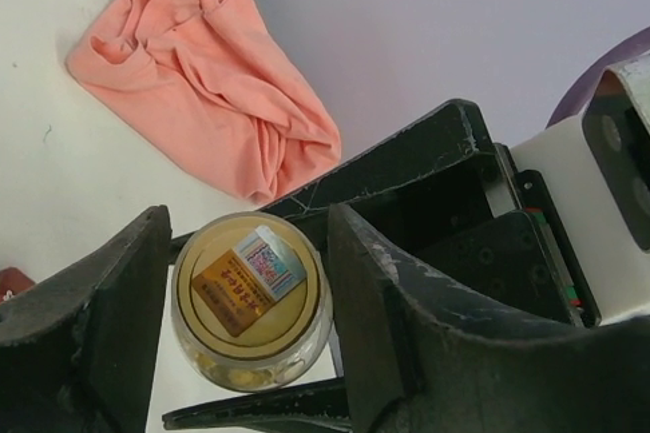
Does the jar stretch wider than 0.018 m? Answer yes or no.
Yes.
